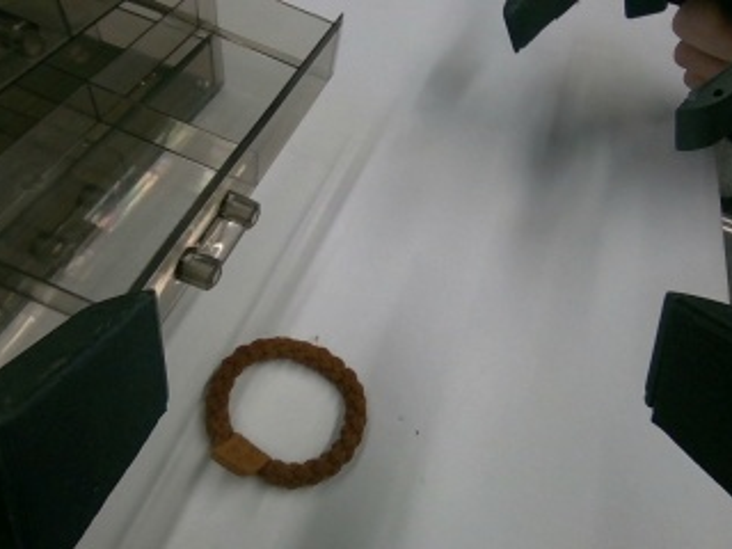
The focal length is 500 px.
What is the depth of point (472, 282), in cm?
21.9
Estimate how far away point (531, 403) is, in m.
0.193
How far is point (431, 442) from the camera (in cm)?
17.9
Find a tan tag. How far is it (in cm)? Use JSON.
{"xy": [239, 454], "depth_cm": 15.9}
